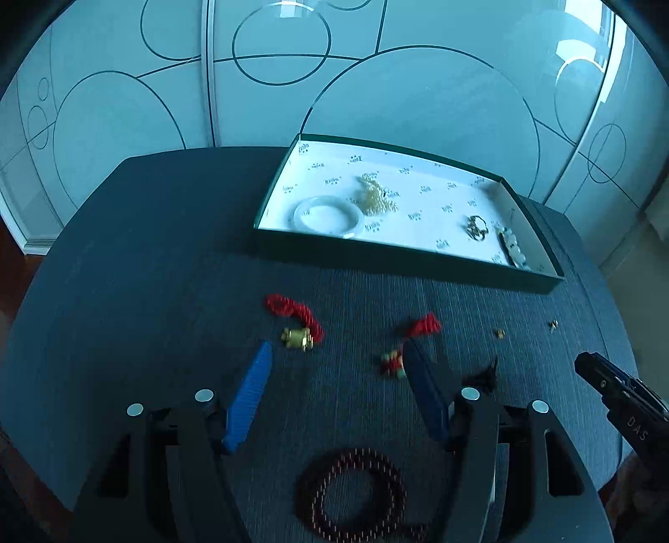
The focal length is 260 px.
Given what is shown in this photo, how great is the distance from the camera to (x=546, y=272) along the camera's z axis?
0.239 m

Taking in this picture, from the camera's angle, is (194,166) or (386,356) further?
(194,166)

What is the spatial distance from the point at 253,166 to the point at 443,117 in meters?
0.315

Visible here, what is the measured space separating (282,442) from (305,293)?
11.4cm

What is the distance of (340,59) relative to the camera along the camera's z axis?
27.5cm

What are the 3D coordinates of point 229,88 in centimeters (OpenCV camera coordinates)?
(-17.5, -31.0, 30.3)

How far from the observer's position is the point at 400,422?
0.486 ft

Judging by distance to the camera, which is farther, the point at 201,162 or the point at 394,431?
the point at 201,162

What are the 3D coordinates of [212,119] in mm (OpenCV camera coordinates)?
(-218, -279, 343)

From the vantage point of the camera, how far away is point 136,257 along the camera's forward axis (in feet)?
0.663

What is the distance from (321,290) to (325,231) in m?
0.067

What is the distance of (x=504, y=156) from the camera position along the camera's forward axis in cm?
37.6

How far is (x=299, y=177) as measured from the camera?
30.0cm

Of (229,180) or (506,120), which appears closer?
(229,180)

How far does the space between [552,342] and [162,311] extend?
377mm

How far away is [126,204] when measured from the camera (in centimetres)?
25.0

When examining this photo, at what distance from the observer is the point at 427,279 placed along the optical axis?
0.225 meters
